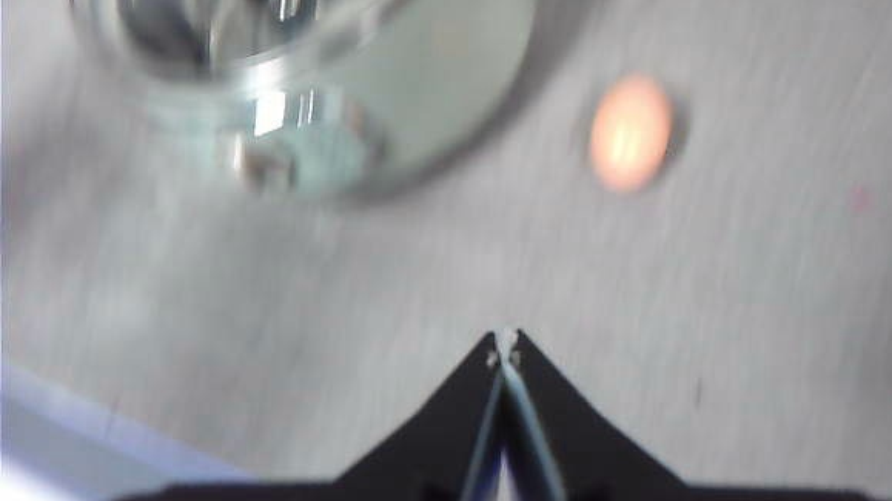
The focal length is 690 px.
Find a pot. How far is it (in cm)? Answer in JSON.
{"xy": [415, 47], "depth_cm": 33.4}
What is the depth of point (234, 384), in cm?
41.5
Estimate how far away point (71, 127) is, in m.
0.540
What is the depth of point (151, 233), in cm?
47.7
